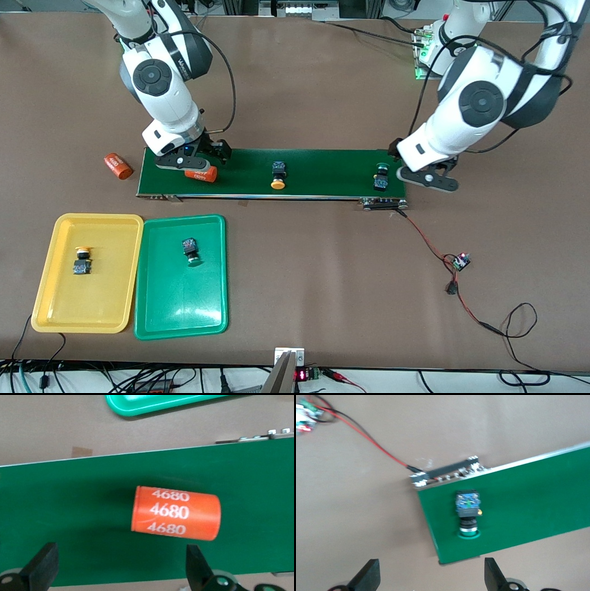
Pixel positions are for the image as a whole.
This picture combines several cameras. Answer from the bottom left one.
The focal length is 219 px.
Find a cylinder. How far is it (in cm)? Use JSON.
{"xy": [176, 512], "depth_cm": 17.0}
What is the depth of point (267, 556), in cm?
24.3
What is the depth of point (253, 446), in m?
0.230
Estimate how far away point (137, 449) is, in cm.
30.4
